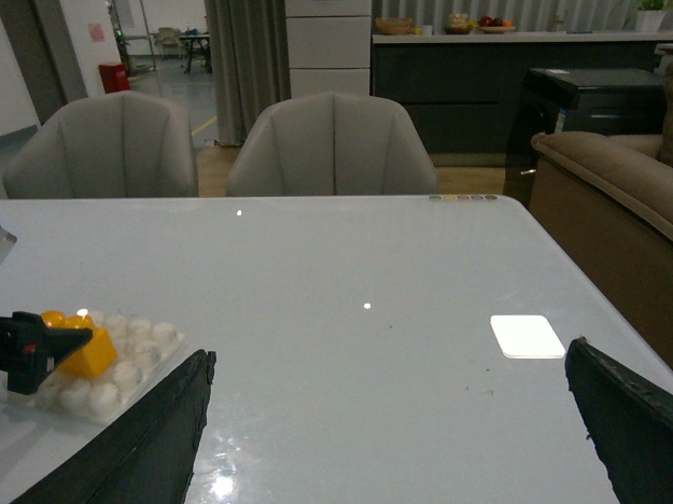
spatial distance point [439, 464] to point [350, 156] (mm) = 758
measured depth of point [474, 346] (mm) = 495
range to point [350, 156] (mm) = 1002
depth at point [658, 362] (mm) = 467
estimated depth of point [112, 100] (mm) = 1040
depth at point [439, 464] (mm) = 364
